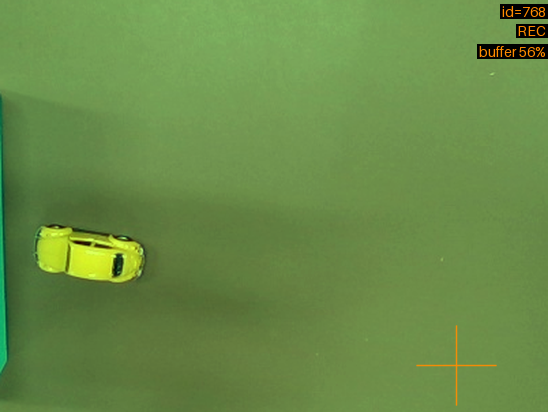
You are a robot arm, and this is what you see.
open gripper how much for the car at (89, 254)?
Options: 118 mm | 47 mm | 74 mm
47 mm
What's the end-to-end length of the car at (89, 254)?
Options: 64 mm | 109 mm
109 mm
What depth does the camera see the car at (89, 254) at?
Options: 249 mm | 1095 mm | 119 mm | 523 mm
523 mm
